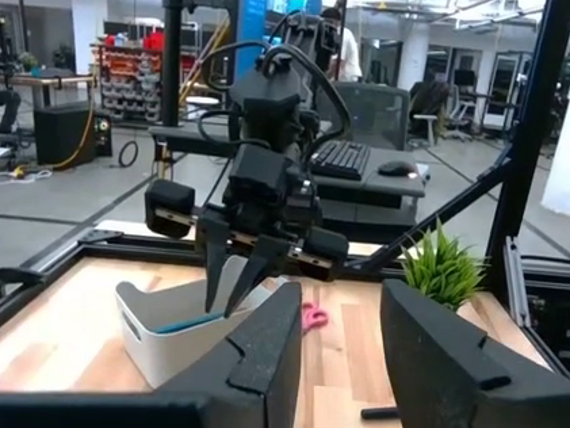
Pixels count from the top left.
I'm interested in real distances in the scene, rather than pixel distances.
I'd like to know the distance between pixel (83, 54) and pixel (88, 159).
1.40 meters

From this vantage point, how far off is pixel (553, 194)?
4.19 meters

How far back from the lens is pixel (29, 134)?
4.81 meters

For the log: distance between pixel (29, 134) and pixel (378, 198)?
4.77 meters

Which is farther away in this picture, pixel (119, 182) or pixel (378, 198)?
pixel (119, 182)

